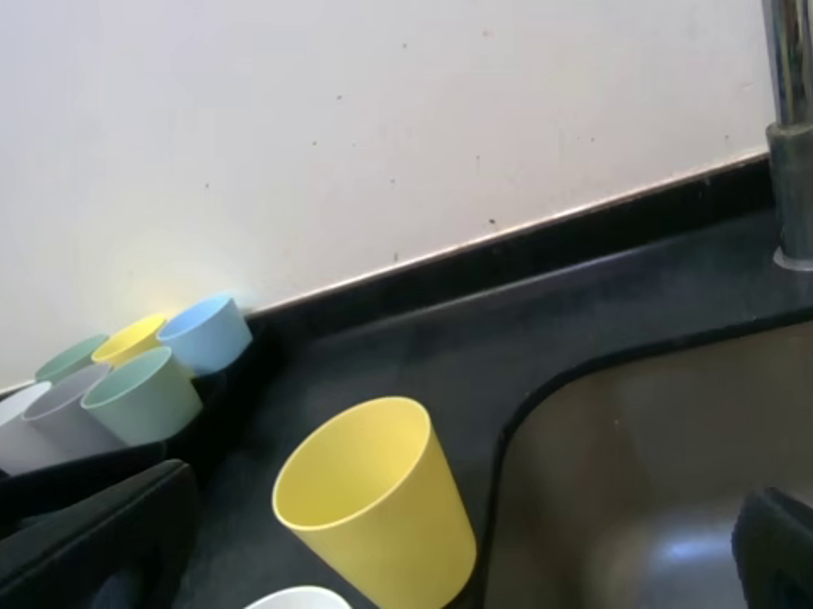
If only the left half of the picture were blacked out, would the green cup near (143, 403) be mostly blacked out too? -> yes
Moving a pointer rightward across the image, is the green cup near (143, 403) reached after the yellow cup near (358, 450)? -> no
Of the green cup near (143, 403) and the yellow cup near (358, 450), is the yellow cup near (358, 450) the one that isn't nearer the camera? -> no
